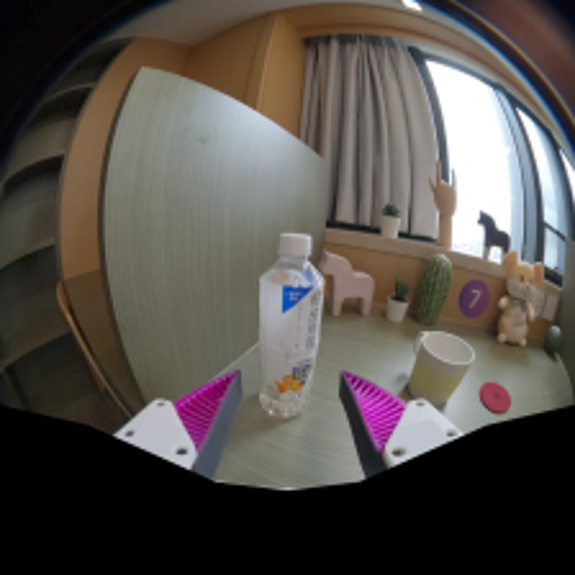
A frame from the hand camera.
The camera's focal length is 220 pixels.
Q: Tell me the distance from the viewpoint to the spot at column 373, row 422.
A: The camera is 8.4 centimetres from the spot at column 373, row 422.
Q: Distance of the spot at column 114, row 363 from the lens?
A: Somewhere near 28.9 centimetres.
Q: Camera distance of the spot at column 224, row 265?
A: Depth: 29.2 centimetres.
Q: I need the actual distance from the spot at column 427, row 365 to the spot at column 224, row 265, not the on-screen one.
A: About 30.9 centimetres, straight-line.
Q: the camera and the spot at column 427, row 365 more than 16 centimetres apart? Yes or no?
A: Yes.
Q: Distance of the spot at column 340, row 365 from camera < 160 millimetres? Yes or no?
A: No.
